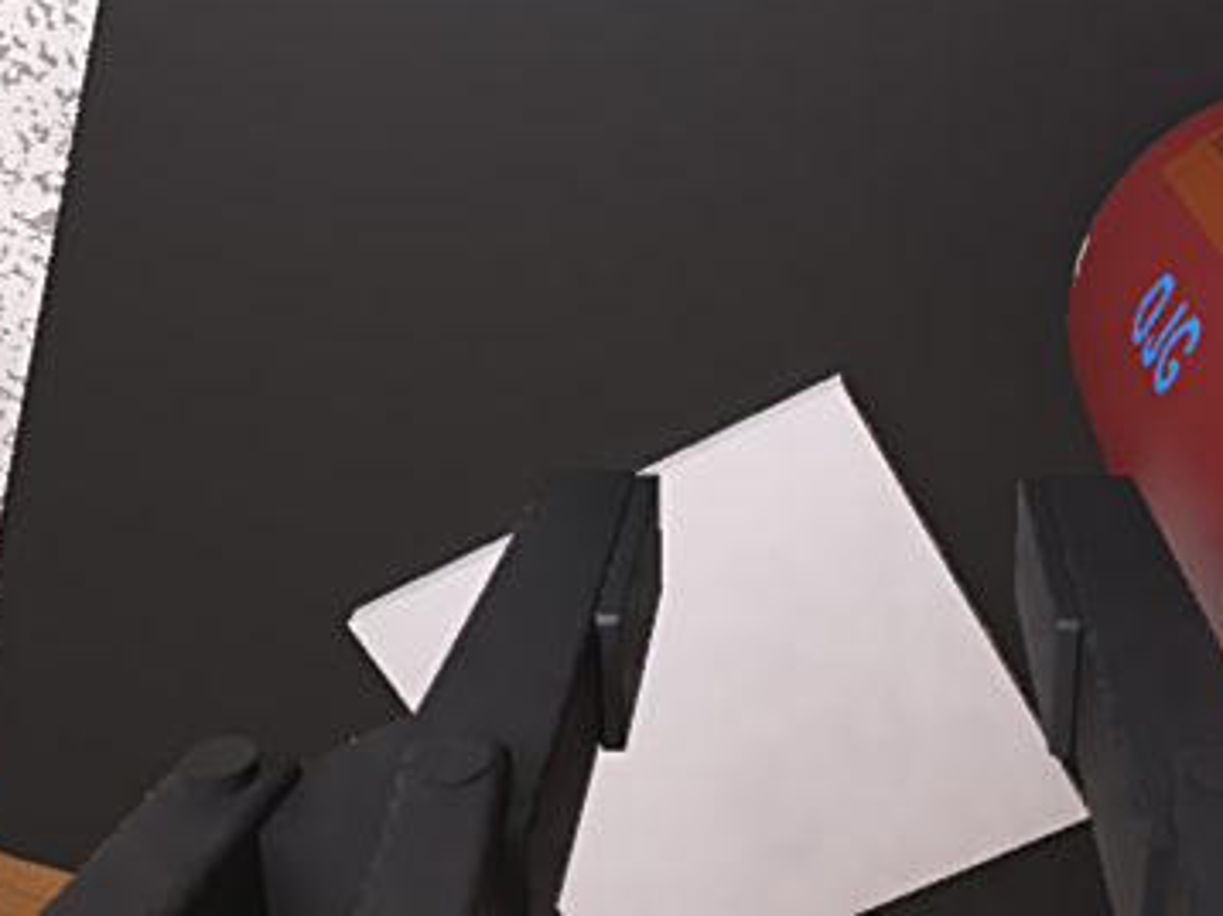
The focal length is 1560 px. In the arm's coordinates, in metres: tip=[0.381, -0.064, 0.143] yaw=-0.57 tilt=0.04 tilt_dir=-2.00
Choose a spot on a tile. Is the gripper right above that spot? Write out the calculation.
Tile: pixel (787, 688)
Where the gripper would land: (838, 221)
Offset right in the image ≈ -0.008 m
Offset up in the image ≈ -0.084 m
Image right, in the arm's axes = (cos(yaw), sin(yaw)) = (cos(-0.57), sin(-0.57)) = (0.842, -0.540)
Image up, in the arm's axes = (-sin(yaw), cos(yaw)) = (0.540, 0.842)
Move = offset right * image right + offset up * image up = -0.008 * (0.842, -0.540) + (-0.084) * (0.540, 0.842) = (-0.052, -0.066) m
New position = tip + move = (0.381, -0.064) + (-0.052, -0.066) = (0.329, -0.130) m
Length of the move = sqrt((-0.052)^2 + (-0.066)^2) = 0.084 m
Lined up (within 0.02 m)? 0.084 >= 0.02, so no
